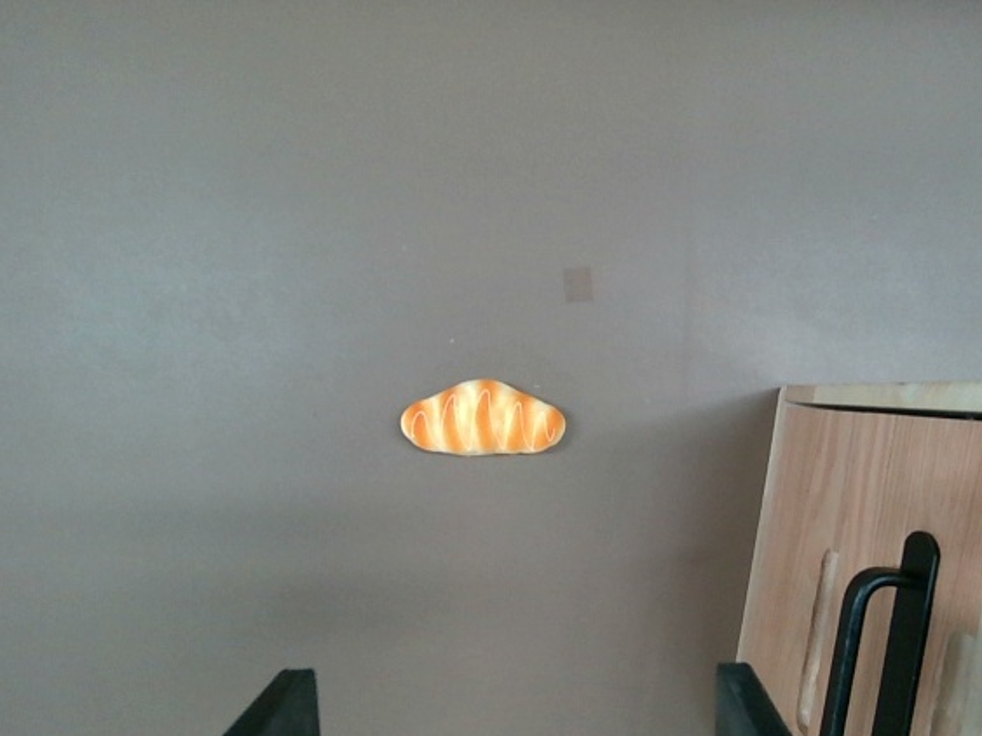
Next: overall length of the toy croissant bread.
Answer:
13.2 cm.
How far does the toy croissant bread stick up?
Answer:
3.7 cm.
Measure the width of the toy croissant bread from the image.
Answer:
6.1 cm.
